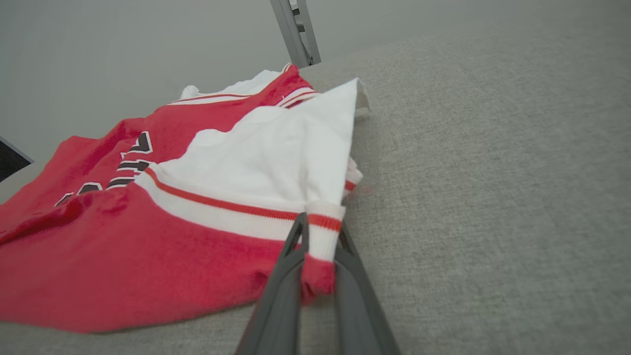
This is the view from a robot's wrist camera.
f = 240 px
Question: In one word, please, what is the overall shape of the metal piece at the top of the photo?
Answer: Rectangular

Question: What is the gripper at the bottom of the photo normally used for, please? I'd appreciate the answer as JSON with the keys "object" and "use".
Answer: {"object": "gripper", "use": "grasping, holding and moving objects"}

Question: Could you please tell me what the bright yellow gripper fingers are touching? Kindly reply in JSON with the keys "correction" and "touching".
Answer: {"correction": "The gripper fingers are dark grey or black, not bright yellow.", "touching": "the edge of a red and white piece of fabric"}

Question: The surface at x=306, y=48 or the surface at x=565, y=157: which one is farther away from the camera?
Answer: the surface at x=306, y=48

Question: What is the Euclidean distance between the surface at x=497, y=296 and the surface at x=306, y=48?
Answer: approx. 56.6 cm

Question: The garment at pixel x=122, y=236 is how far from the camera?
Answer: approx. 12.4 cm

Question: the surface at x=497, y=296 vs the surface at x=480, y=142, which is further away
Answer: the surface at x=480, y=142

